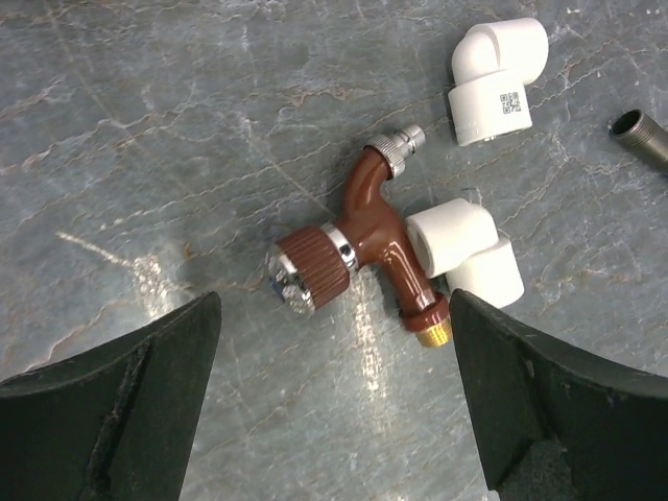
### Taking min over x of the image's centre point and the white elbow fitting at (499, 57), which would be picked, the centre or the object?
The centre.

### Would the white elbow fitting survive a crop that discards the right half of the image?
No.

